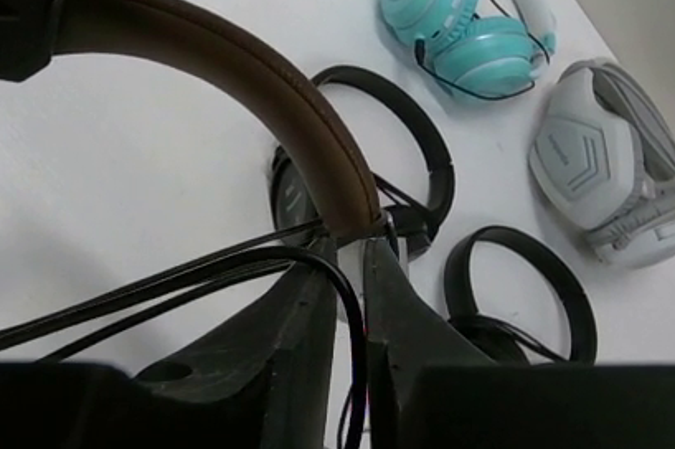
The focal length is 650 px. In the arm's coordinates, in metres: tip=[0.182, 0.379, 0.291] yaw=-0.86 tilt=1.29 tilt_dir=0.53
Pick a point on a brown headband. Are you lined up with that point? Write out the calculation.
Brown headband: pixel (108, 15)
Spot straight below the gripper: (117, 349)
Gap right in the picture ~ -0.057 m
Gap up in the picture ~ 0.065 m
Picture right, in the arm's axes = (cos(yaw), sin(yaw)) = (cos(-0.86), sin(-0.86)) = (0.652, -0.758)
Picture up, in the arm's axes = (-sin(yaw), cos(yaw)) = (0.758, 0.652)
Move = gap right * picture right + gap up * picture up = -0.057 * (0.652, -0.758) + 0.065 * (0.758, 0.652) = (0.012, 0.086) m
New position = tip + move = (0.182, 0.379) + (0.012, 0.086) = (0.194, 0.465) m
Length of the move = sqrt(0.012**2 + 0.086**2) = 0.087 m
Lined up (within 0.02 m)? 0.087 >= 0.02, so no
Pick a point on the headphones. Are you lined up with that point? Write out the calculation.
Headphones: pixel (486, 58)
Spot straight below the gripper: (117, 349)
Gap right in the picture ~ 0.240 m
Gap up in the picture ~ 0.237 m
Picture right, in the arm's axes = (cos(yaw), sin(yaw)) = (cos(-0.86), sin(-0.86)) = (0.652, -0.758)
Picture up, in the arm's axes = (-sin(yaw), cos(yaw)) = (0.758, 0.652)
Move = gap right * picture right + gap up * picture up = 0.240 * (0.652, -0.758) + 0.237 * (0.758, 0.652) = (0.336, -0.027) m
New position = tip + move = (0.182, 0.379) + (0.336, -0.027) = (0.518, 0.352) m
Length of the move = sqrt(0.336**2 + (-0.027)**2) = 0.337 m
Lined up (within 0.02 m)? 0.337 >= 0.02, so no
